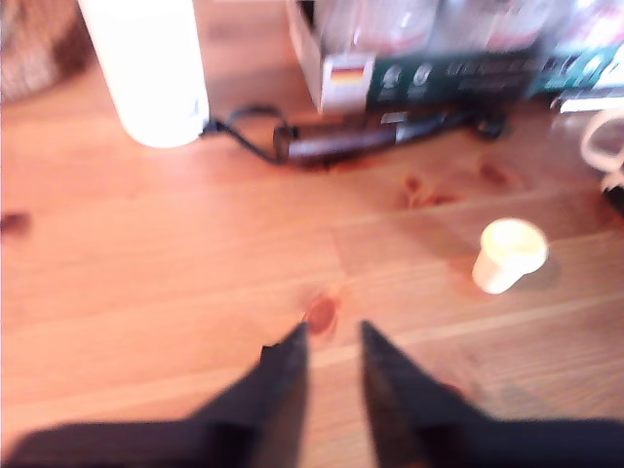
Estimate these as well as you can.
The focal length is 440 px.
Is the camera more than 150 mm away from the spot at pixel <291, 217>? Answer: Yep
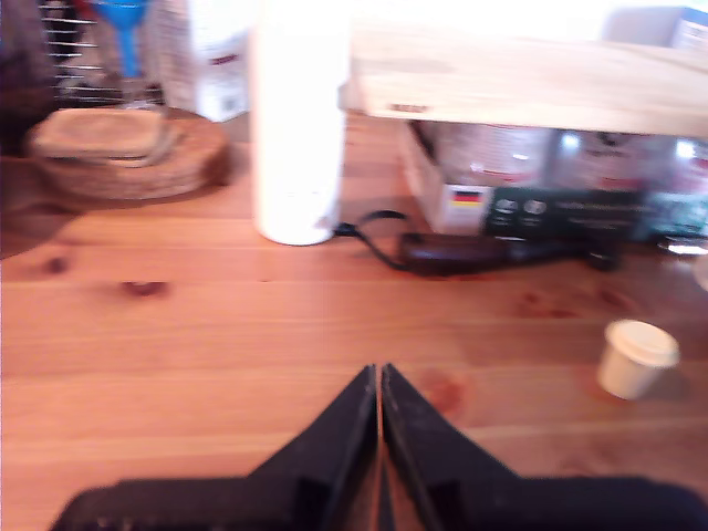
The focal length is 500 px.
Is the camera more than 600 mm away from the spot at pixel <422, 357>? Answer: Nope
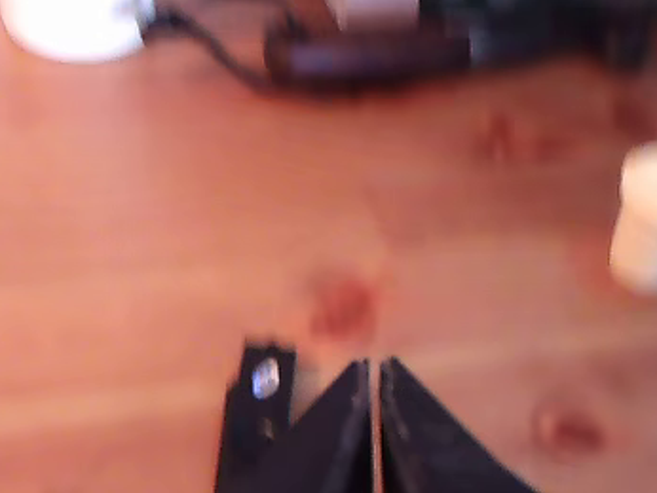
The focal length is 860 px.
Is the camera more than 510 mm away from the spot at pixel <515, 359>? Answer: Nope
